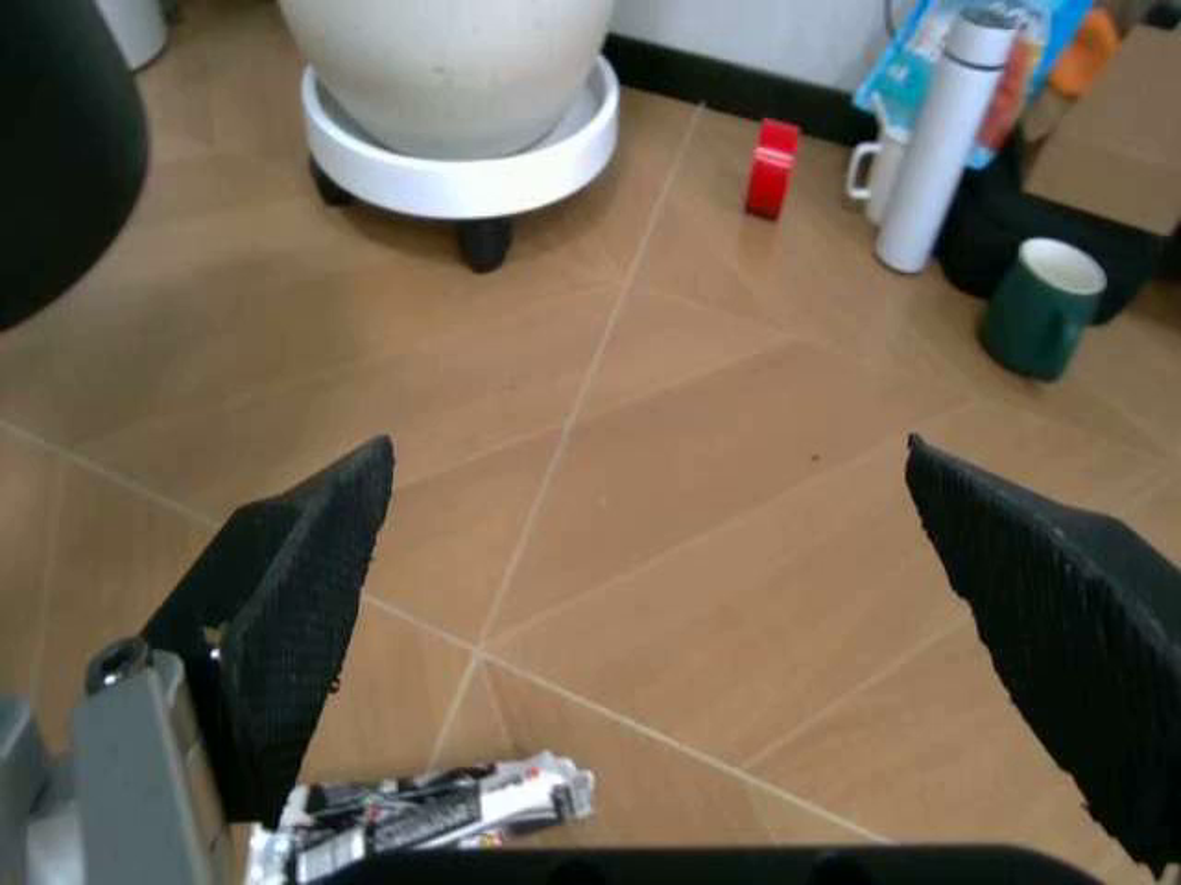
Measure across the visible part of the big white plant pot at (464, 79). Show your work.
Real span ~ 28.9 cm
Edges: (320, 79), (585, 79)
Span in the image = 585 - 320 = 265 px
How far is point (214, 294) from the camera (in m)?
0.667
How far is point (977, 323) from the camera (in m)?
0.728
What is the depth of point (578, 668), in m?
0.452
